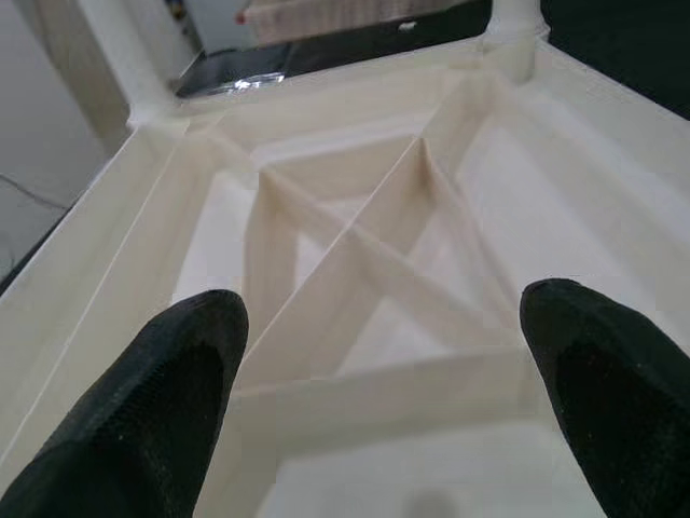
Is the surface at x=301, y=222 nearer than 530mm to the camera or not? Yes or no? Yes.
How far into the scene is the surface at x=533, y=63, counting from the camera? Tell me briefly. Depth: 359mm.
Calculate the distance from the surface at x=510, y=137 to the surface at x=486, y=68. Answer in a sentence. That's roughly 103mm.
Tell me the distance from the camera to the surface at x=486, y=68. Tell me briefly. 371mm or so.
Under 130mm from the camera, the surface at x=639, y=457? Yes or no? Yes.
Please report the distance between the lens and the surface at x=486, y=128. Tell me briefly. Roughly 320mm from the viewpoint.
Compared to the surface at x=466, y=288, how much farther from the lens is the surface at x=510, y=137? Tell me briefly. Close to 94mm.
